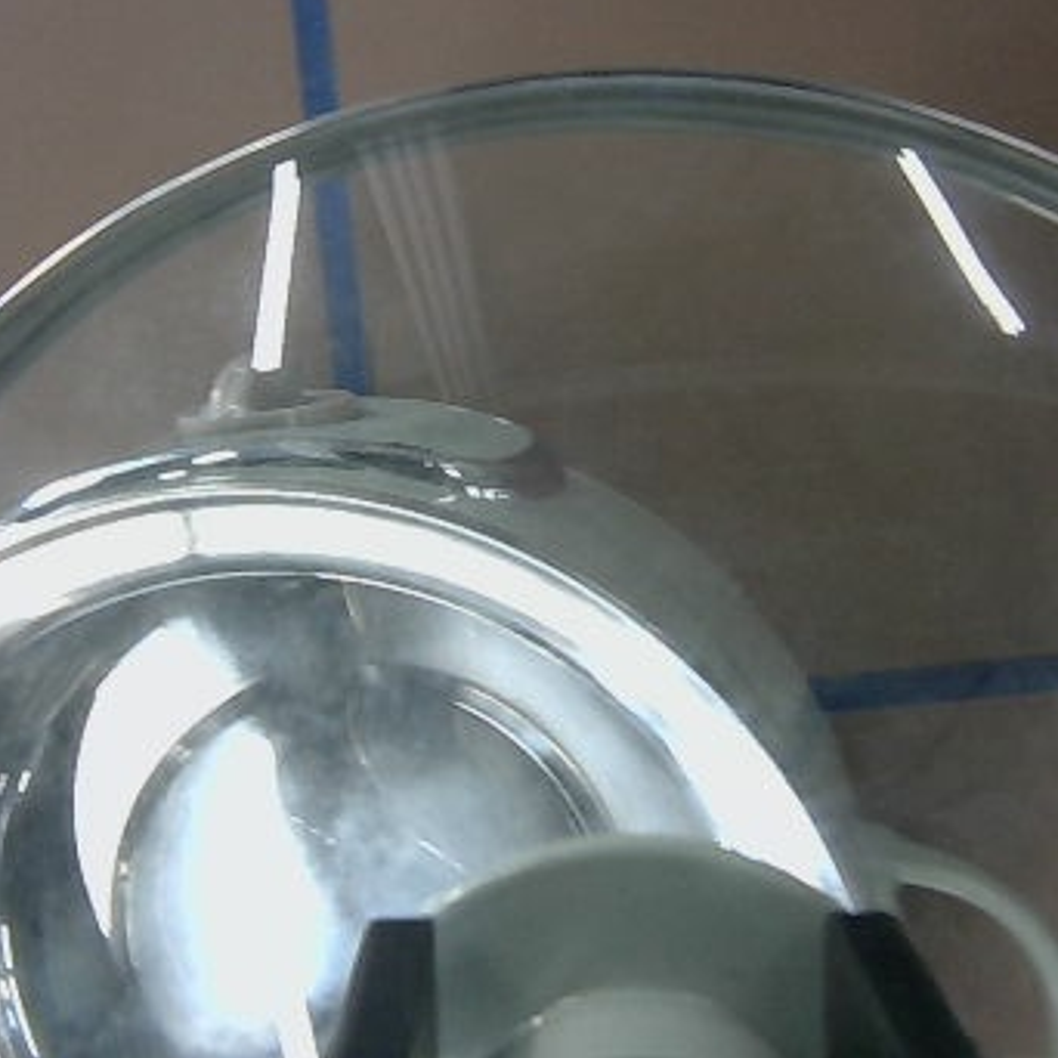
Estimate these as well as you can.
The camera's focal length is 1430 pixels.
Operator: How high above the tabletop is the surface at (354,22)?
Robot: 0.0cm
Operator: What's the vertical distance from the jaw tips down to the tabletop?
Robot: 22.5cm
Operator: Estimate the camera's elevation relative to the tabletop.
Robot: 38.0cm
